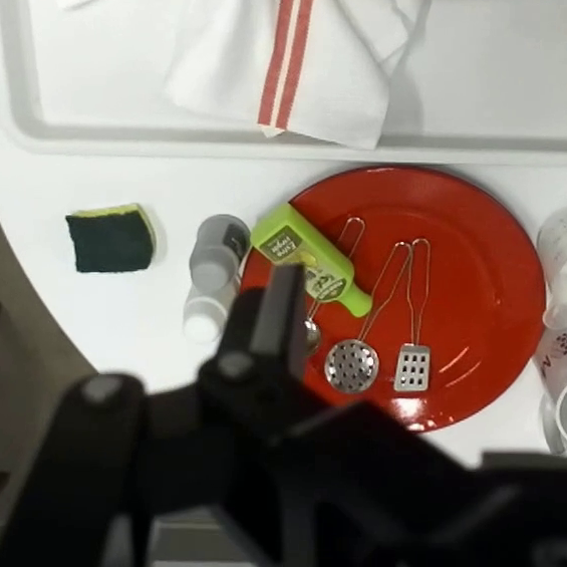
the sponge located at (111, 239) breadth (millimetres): 71
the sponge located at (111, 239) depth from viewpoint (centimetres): 60.9
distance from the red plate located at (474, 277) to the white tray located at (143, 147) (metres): 0.282
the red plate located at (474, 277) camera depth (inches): 23.6
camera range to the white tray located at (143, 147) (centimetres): 57.0
